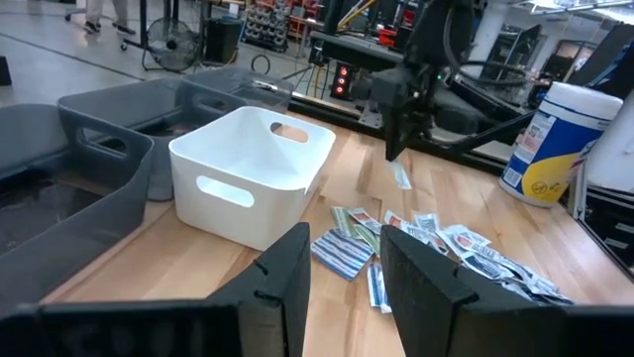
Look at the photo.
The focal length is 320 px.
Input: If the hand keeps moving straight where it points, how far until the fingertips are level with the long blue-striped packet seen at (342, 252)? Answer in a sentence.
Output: Only counting the approach direction, the long blue-striped packet seen at (342, 252) is forward of the fingertip plane by 21.5 centimetres.
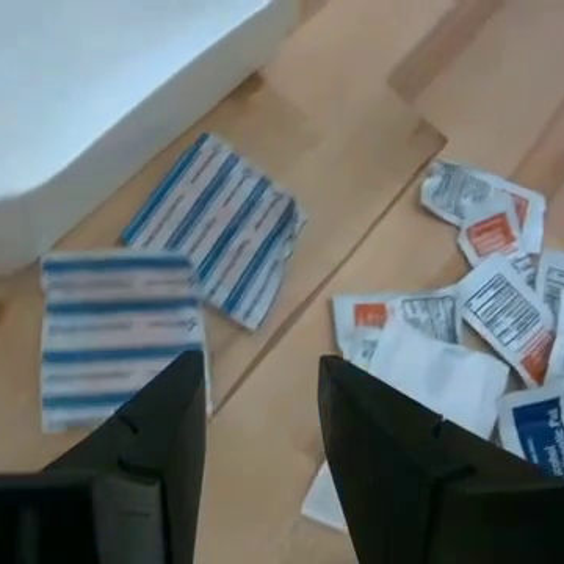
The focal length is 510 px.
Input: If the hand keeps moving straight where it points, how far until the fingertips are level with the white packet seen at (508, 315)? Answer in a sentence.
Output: Only counting the approach direction, the white packet seen at (508, 315) is forward of the fingertip plane by 10.5 centimetres.
